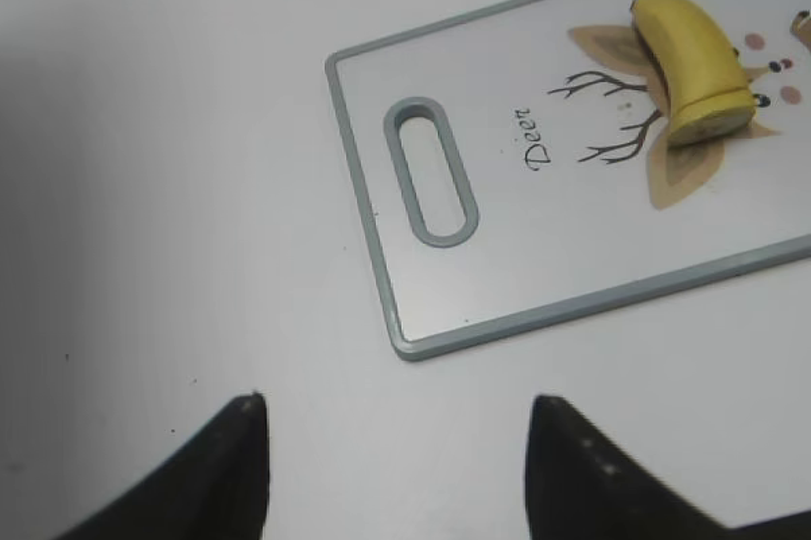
Aligning the claw with the banana in the gripper frame takes 17.3 cm right and 3.0 cm up.
For the fingertips to be even with the banana, the arm must advance 26.7 cm.
